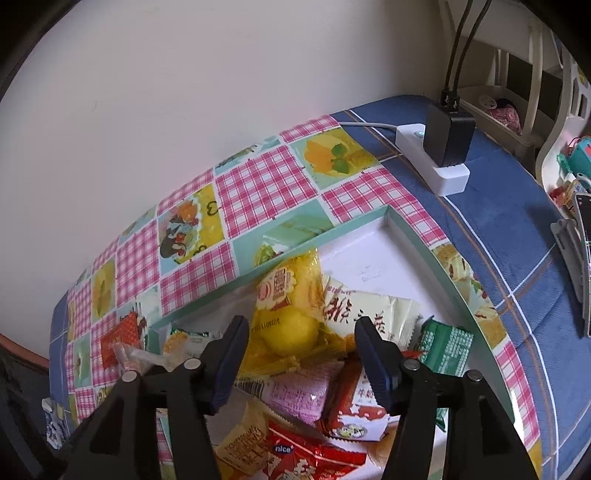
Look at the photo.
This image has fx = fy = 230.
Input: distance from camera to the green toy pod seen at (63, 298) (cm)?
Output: Not found
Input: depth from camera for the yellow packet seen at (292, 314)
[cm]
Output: 13.1 centimetres
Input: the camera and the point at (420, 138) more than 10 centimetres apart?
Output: Yes
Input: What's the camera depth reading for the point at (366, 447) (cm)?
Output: 12.6 centimetres
